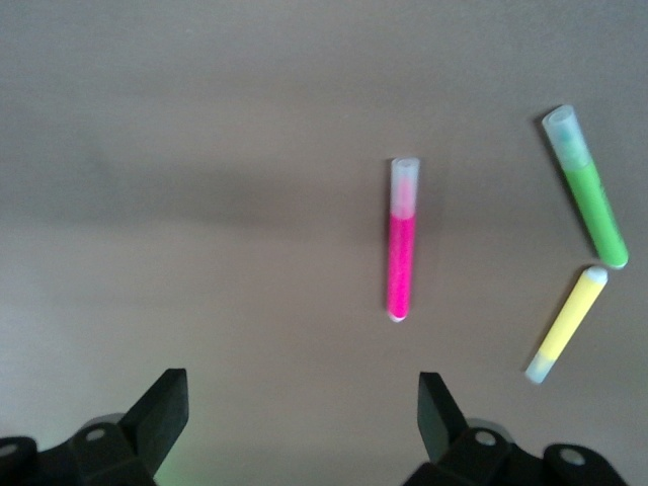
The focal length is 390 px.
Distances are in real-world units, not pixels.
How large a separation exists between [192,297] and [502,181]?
0.23 meters

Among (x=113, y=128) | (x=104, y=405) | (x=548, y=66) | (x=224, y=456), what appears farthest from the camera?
(x=224, y=456)

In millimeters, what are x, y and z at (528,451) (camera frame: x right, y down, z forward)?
(238, 241, 459)

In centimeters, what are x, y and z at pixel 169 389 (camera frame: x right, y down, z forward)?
(-5.4, 4.9, 13.4)

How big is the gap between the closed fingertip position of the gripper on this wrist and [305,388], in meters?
0.23

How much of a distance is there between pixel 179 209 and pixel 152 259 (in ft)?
0.17

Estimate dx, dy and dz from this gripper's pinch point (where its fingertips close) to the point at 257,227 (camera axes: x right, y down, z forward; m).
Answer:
(-0.036, -0.076, 0.098)

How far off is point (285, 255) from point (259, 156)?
76mm

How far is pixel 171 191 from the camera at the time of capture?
245mm

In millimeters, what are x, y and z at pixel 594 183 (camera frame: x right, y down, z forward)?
(157, -37, 228)

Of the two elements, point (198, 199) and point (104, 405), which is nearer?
point (198, 199)

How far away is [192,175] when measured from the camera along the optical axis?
23.8 cm

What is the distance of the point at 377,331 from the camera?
0.33m

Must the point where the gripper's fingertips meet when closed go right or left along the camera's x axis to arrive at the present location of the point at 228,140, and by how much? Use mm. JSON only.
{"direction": "left", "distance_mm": 46}

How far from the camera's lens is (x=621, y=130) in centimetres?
21.8

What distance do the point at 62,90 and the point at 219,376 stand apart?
0.867 ft

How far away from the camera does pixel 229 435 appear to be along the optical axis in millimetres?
444

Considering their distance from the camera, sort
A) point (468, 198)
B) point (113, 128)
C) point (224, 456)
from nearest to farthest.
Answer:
point (113, 128)
point (468, 198)
point (224, 456)

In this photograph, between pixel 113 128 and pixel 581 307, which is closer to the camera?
pixel 113 128

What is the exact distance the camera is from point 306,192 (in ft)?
0.81

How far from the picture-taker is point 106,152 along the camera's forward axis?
0.23m

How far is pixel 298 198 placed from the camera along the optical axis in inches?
9.78

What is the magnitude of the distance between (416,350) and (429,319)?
4.2 centimetres

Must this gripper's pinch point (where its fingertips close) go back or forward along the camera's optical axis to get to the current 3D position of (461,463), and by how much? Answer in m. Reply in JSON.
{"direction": "back", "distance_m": 0.071}

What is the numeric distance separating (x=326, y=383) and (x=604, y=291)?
0.25 metres

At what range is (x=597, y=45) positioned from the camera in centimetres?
19.1
